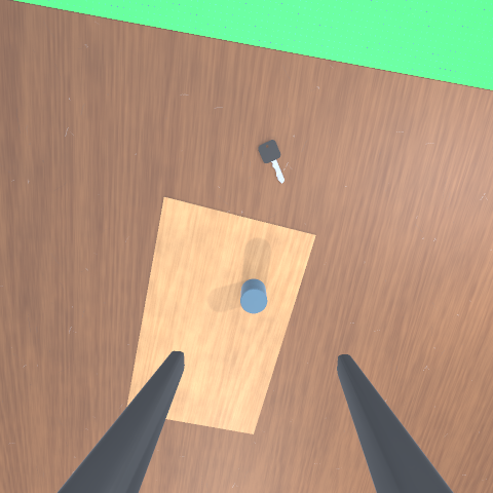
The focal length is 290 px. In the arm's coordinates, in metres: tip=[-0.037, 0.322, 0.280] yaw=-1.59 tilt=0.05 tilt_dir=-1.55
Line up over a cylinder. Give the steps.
Cylinder: pixel (253, 296)
Where the gripper would land: (253, 227)
Offset right in the image ≈ 0.001 m
Offset up in the image ≈ -0.092 m
Image right, in the arm's axes = (cos(yaw), sin(yaw)) = (cos(-1.59), sin(-1.59)) = (-0.019, -1.000)
Image up, in the arm's axes = (-sin(yaw), cos(yaw)) = (1.000, -0.019)
Move = offset right · image right + offset up · image up = 0.001 · (-0.019, -1.000) + (-0.092) · (1.000, -0.019) = (-0.092, 0.001) m
New position = tip + move = (-0.037, 0.322) + (-0.092, 0.001) = (-0.129, 0.323) m
Distance to move = √((-0.092)² + 0.001²) = 0.092 m
Lined up to begin with (within 0.02 m)? 0.092 ≥ 0.02, so no
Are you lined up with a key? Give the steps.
Key: pixel (271, 156)
Where the gripper would land: (253, 227)
Offset right in the image ≈ 0.024 m
Offset up in the image ≈ 0.099 m
Image right, in the arm's axes = (cos(yaw), sin(yaw)) = (cos(-1.59), sin(-1.59)) = (-0.019, -1.000)
Image up, in the arm's axes = (-sin(yaw), cos(yaw)) = (1.000, -0.019)
Move = offset right · image right + offset up · image up = 0.024 · (-0.019, -1.000) + 0.099 · (1.000, -0.019) = (0.099, -0.026) m
New position = tip + move = (-0.037, 0.322) + (0.099, -0.026) = (0.062, 0.296) m
Distance to move = √(0.099² + (-0.026)²) = 0.102 m
Lined up (within 0.02 m)? 0.102 ≥ 0.02, so no
